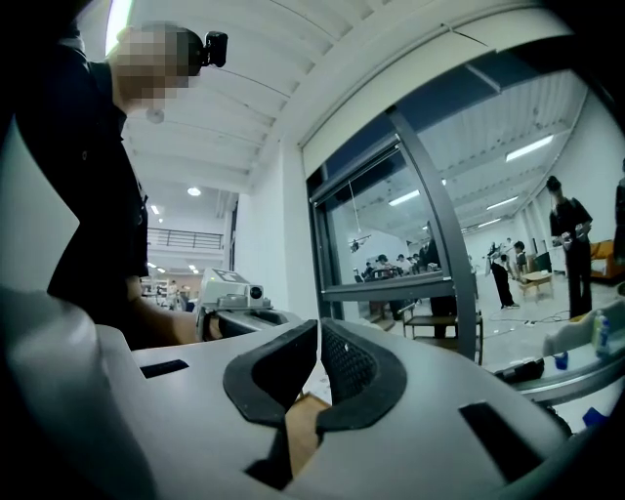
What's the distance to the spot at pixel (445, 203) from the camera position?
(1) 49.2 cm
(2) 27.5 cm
(1) 49.2 cm
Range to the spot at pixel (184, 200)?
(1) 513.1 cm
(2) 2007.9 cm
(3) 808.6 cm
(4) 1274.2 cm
(1) 513.1 cm
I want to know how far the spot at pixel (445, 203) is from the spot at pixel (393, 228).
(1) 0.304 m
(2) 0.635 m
(1) 0.304 m
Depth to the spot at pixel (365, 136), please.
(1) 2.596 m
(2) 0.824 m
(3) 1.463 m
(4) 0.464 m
(2) 0.824 m
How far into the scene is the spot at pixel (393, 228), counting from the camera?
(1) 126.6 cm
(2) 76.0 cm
(2) 76.0 cm
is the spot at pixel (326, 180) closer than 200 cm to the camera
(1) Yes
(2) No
(1) Yes
